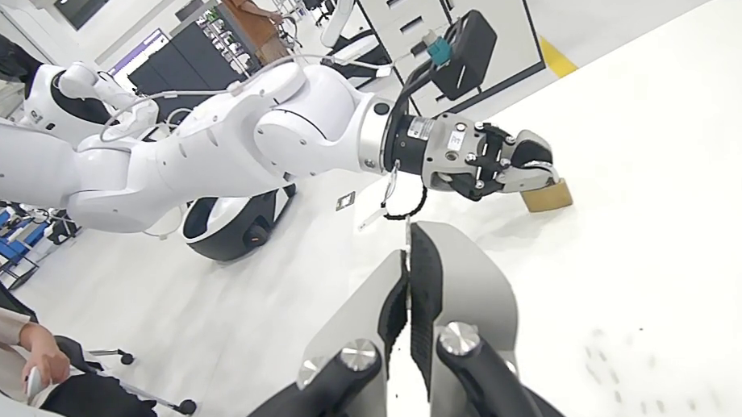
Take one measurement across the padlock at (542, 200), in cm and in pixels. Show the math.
True size: about 4.2 cm
Edges: (526, 206), (568, 191)
Size in pixels = sqrt((568 - 526)^2 + (206 - 191)^2) = 45 px
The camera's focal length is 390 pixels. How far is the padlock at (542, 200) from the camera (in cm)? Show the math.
Depth = focal length * true size / size in pixels = 390 * 4.2 / 45 = 36.4 cm
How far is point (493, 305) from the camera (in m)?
0.095
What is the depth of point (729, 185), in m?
0.303
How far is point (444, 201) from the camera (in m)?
0.509
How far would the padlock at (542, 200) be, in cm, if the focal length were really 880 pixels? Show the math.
Depth = focal length * true size / size in pixels = 880 * 4.2 / 45 = 82.1 cm
